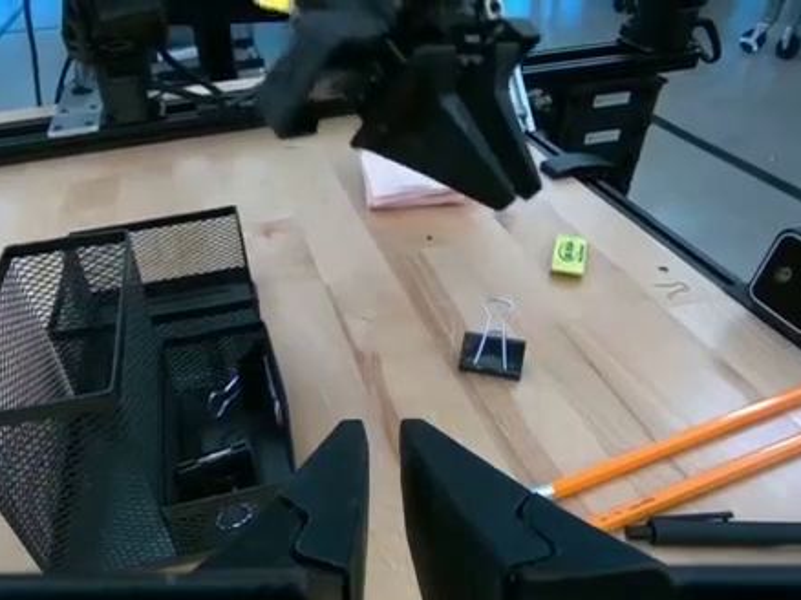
Considering only the vertical axis of the image, is the small black binder clip seen at (x=491, y=357) down or up from the small yellow-green eraser seen at (x=567, y=264)?

Down

Seen from the wrist camera, is moving the small black binder clip seen at (x=491, y=357) toward the organizer seen at (x=117, y=337) a move to the right or to the left?

Left

Along the image's horizontal axis, which side of the jaws does the small yellow-green eraser seen at (x=567, y=264) fall on?

Right

